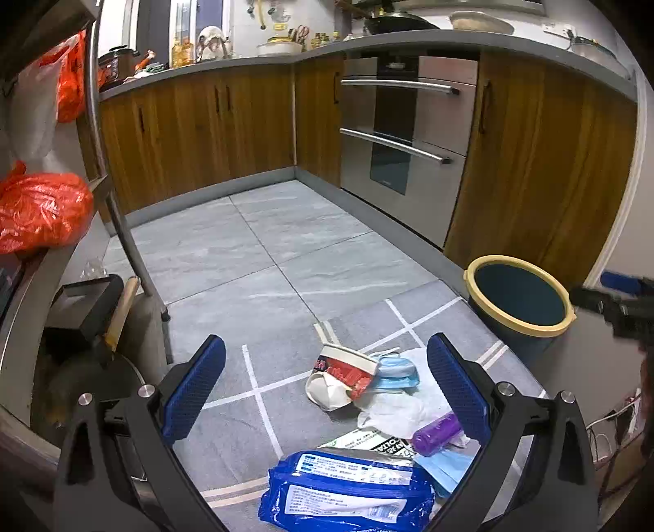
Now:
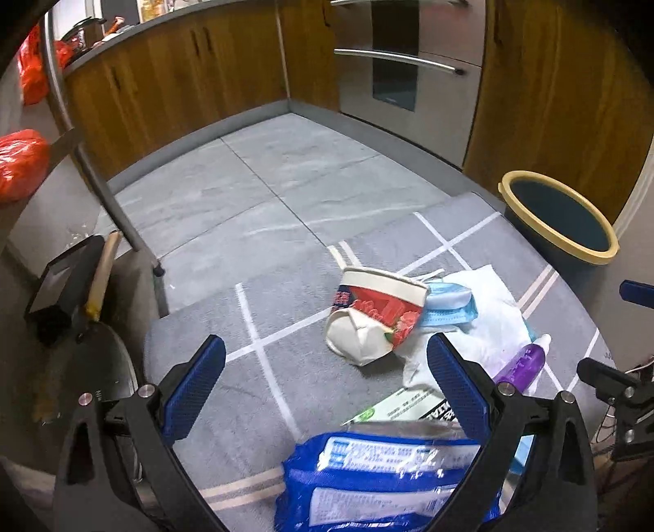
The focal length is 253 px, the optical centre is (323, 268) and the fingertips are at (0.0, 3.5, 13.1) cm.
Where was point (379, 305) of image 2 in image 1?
[344, 372]
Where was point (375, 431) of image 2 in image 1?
[333, 452]
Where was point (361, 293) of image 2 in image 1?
[333, 362]
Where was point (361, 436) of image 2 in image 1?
[323, 454]
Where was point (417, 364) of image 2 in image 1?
[369, 413]
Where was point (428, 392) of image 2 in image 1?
[376, 433]
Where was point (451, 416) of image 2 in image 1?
[393, 451]
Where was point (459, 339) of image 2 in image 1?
[404, 398]
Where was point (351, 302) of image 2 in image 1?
[326, 368]
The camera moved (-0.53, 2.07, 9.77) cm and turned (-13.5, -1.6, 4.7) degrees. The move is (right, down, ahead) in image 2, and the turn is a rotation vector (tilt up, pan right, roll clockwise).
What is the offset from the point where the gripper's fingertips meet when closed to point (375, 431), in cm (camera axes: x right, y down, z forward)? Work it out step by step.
Match in image 1: (333, 452)
Lens distortion: too large to triangulate
Depth ≈ 14.0 cm
Right of the camera ≈ 3.5 cm
Down from the camera ≈ 10.8 cm
Offset = (right, down, depth) - fingertips = (3.5, 10.8, 14.0) - (0.0, 3.5, 13.1) = (3.5, 7.3, 0.9) cm
Would the fingertips close on that exact spot? no
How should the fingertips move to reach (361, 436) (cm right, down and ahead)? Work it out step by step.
Match in image 1: (323, 454)
Lens distortion: too large to triangulate
Depth ≈ 13.6 cm
Right of the camera ≈ 2.4 cm
Down from the camera ≈ 10.9 cm
Offset = (right, down, depth) - fingertips = (2.4, 10.9, 13.6) - (0.0, 3.5, 13.1) = (2.4, 7.4, 0.5) cm
Would the fingertips close on that exact spot? no
